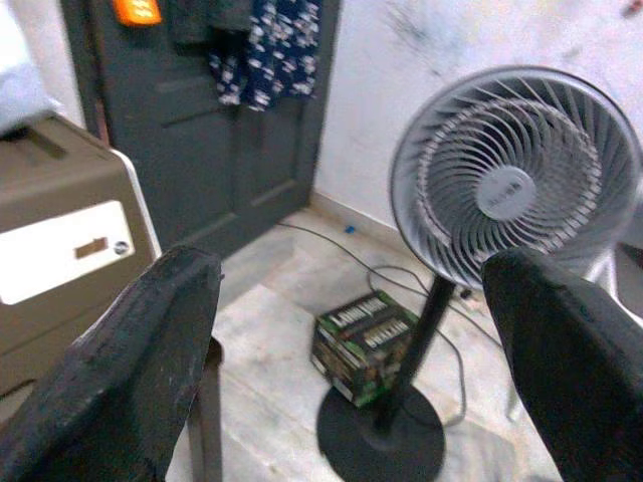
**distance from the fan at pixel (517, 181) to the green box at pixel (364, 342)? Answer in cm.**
56.2 centimeters

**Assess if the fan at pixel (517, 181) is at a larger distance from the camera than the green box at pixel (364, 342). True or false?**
false

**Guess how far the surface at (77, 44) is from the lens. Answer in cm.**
67.9 centimeters

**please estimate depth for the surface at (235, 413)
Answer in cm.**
89.8 centimeters

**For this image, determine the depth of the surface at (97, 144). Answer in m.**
0.352 meters

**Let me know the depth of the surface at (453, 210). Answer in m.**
0.483 meters

